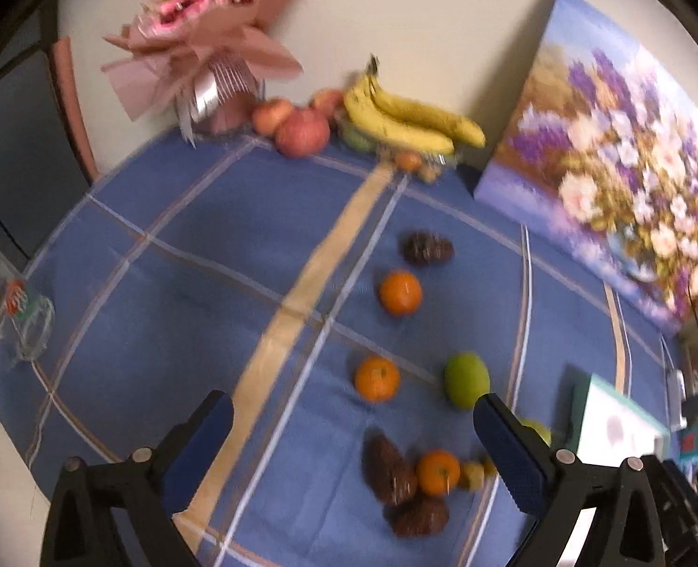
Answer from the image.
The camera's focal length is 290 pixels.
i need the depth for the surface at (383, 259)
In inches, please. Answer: I'd say 11.7 in.
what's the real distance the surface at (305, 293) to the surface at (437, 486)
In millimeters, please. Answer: Somewhere around 196 mm.
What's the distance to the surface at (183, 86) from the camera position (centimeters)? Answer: Roughly 25.5 cm from the viewpoint.
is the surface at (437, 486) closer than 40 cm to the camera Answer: Yep.
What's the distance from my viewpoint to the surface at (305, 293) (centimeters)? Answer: The depth is 26.1 cm.
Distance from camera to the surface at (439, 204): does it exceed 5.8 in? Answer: Yep.
